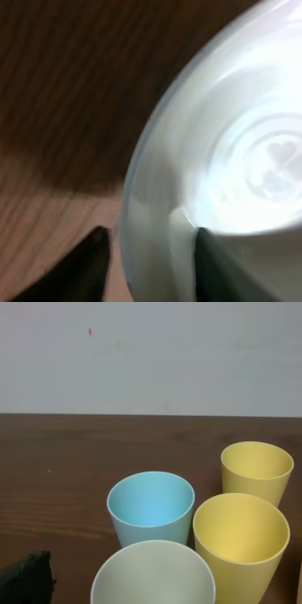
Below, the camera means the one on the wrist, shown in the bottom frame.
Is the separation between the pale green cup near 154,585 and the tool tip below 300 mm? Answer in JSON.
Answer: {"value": true}
